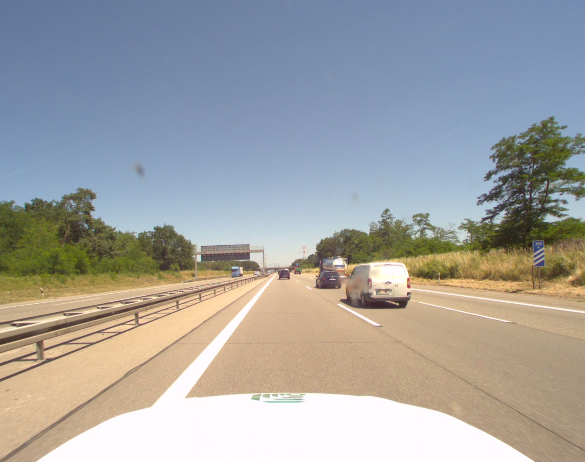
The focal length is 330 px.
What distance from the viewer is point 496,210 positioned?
40279 mm

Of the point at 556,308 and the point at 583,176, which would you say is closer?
the point at 556,308

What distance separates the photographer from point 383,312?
1173cm

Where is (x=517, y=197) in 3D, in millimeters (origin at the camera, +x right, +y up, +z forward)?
(25664, 3566, 40505)

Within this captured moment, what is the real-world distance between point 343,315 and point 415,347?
467cm

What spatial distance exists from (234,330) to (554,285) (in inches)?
778

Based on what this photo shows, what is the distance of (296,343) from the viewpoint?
6803 millimetres

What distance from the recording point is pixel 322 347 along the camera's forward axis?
6435mm

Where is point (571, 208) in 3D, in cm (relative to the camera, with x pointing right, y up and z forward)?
(2768, 202, 3539)

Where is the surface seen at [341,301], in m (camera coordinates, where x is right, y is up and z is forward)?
(2.36, -3.47, 16.41)

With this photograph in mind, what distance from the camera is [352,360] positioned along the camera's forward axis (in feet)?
18.0

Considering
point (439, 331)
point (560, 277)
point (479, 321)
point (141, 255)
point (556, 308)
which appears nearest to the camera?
point (439, 331)

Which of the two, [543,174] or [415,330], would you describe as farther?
[543,174]

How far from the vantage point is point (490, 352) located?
6.03 meters

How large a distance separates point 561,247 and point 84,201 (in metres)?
68.2

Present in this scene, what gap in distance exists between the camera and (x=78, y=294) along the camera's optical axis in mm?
35408

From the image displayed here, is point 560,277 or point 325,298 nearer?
point 325,298

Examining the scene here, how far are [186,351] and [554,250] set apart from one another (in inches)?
1015

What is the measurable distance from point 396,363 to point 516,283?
840 inches

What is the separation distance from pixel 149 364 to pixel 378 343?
4.43 meters

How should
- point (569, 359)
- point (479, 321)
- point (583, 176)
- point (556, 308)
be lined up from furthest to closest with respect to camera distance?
point (583, 176), point (556, 308), point (479, 321), point (569, 359)

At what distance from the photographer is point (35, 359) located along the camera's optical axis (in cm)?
556

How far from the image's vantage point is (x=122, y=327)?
9026mm
